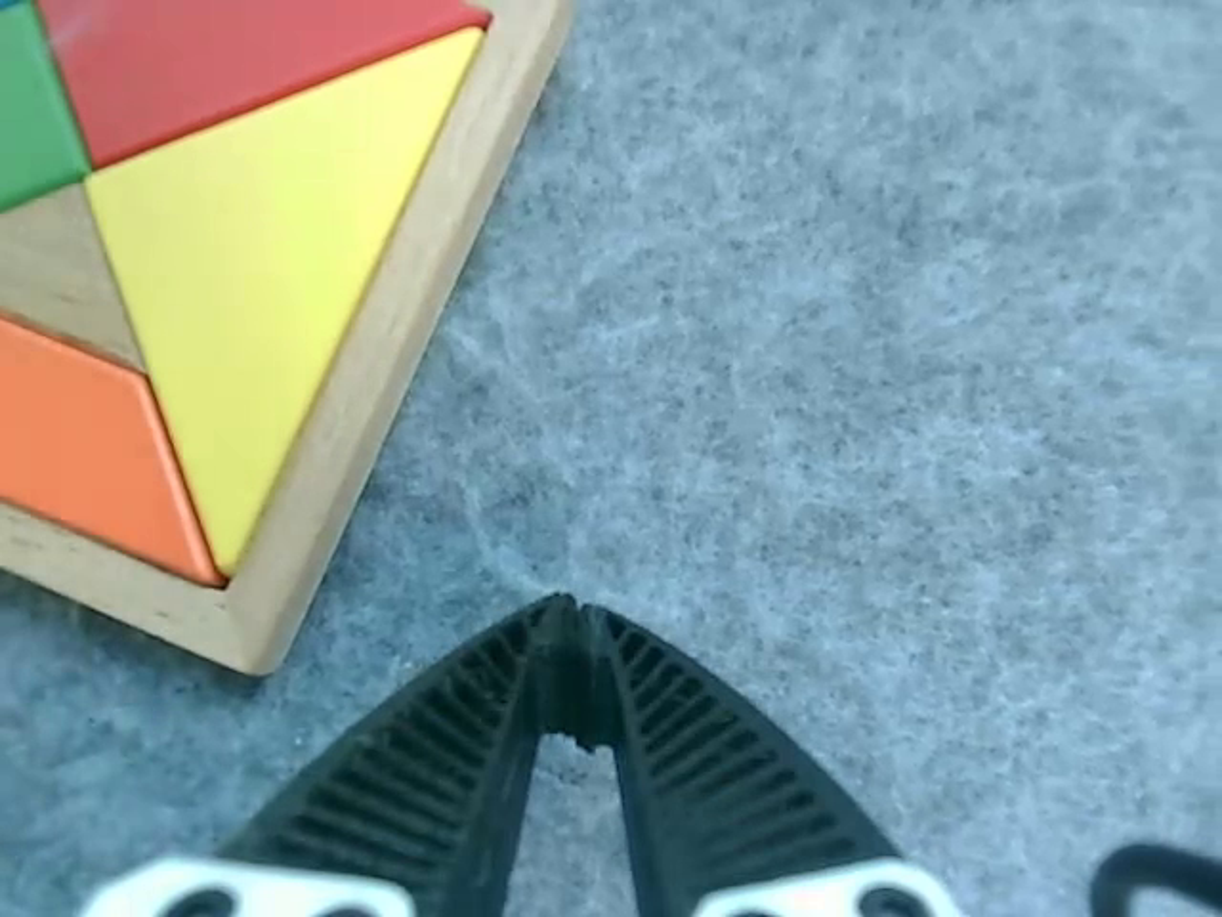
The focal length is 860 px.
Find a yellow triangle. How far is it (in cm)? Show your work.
Location: (249, 228)
Endpoints: (87, 178), (357, 303)
Apparent size = √((357 − 87)² + (303 − 178)²) = 298 px
Real size ≈ 4.8 cm
Depth = focal length × real size ÷ apparent size = 860 × 4.8 ÷ 298 = 13.9 cm
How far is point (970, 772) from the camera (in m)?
0.13
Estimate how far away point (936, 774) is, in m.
0.13
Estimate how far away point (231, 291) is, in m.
0.13
